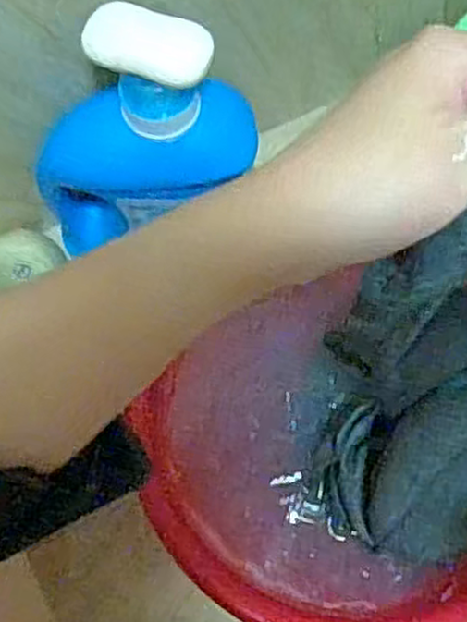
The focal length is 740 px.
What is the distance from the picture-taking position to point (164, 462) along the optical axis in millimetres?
604

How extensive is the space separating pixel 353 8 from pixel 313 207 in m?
0.524

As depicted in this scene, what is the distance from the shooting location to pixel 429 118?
0.217 meters

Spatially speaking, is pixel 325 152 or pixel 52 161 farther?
pixel 52 161

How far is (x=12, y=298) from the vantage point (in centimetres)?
21.1

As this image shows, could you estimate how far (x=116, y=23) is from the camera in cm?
48.8

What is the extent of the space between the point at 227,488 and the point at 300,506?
0.212 ft

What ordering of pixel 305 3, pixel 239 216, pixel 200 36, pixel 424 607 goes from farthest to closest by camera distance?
pixel 305 3
pixel 424 607
pixel 200 36
pixel 239 216

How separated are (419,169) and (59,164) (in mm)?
473

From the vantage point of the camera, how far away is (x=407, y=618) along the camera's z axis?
22.50 inches

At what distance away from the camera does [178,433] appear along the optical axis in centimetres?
61.0

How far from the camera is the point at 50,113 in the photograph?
59.8 centimetres

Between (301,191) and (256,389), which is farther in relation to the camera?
(256,389)

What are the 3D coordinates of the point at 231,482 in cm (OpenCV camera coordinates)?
(-0.2, 14.3, 62.3)

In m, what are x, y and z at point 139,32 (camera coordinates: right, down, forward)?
(-0.063, -0.187, 0.489)

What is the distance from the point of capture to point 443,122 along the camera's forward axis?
216mm

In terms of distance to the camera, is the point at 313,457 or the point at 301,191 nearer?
the point at 301,191

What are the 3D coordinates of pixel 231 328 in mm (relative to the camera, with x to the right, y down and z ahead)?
(-2, 15, 625)

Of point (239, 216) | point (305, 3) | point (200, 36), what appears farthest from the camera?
point (305, 3)

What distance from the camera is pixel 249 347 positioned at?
631 mm

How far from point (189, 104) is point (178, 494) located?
30.9 cm

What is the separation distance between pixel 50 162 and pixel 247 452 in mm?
300
